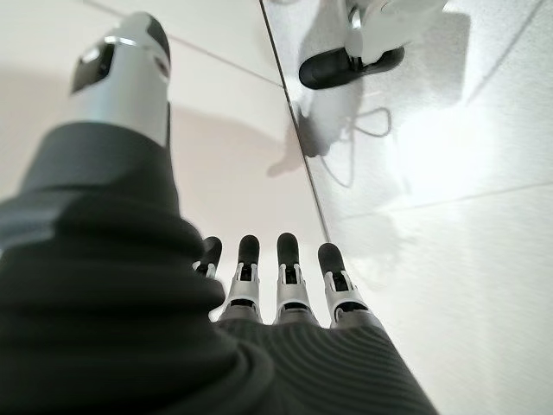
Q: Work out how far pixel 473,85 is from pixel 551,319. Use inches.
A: 15.0
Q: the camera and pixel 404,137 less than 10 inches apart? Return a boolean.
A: false
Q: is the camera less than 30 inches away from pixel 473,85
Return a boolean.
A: true
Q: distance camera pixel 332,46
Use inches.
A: 18.7
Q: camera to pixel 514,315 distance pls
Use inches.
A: 17.5
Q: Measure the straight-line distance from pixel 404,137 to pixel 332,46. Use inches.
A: 7.8
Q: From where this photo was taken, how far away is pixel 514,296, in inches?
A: 17.4
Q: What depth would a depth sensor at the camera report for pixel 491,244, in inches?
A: 17.5
